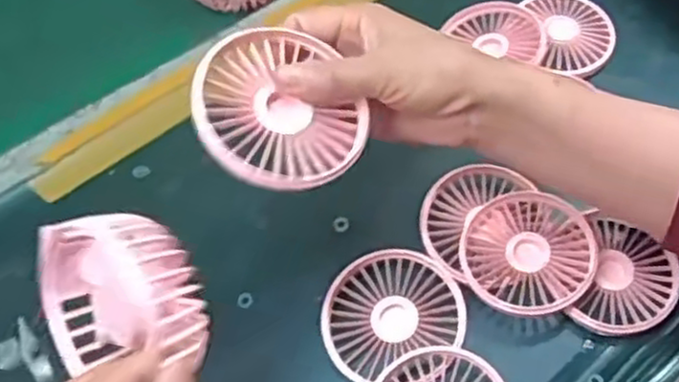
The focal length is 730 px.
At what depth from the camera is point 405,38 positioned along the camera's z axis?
38.0cm

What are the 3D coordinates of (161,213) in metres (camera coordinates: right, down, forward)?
(-0.117, 0.015, 0.528)

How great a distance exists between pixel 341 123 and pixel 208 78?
7.1cm

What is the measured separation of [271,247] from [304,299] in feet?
0.14

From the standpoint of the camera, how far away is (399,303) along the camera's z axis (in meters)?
0.47

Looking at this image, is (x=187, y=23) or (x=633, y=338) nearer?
(x=633, y=338)

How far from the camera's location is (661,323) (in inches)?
17.33

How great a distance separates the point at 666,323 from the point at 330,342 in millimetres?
214

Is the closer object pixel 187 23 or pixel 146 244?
pixel 146 244

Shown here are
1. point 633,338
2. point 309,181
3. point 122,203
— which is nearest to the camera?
point 309,181

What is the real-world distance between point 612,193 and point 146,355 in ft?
0.84

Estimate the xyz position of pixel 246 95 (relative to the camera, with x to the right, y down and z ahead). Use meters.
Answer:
(-0.044, -0.049, 0.382)

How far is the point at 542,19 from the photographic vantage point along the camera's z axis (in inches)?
22.54

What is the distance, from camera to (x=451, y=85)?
37.4 cm

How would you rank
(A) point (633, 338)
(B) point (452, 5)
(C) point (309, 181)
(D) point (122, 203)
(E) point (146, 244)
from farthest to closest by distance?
(B) point (452, 5) → (D) point (122, 203) → (A) point (633, 338) → (C) point (309, 181) → (E) point (146, 244)

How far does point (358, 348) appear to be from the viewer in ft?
1.51

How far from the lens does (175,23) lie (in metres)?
0.65

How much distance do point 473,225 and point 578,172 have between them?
0.10 metres

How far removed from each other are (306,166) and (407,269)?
0.456 feet

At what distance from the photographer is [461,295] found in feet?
1.54

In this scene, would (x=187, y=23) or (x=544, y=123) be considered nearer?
(x=544, y=123)

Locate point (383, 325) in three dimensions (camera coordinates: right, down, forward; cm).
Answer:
(3.0, 8.4, 46.5)

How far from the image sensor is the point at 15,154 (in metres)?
0.57
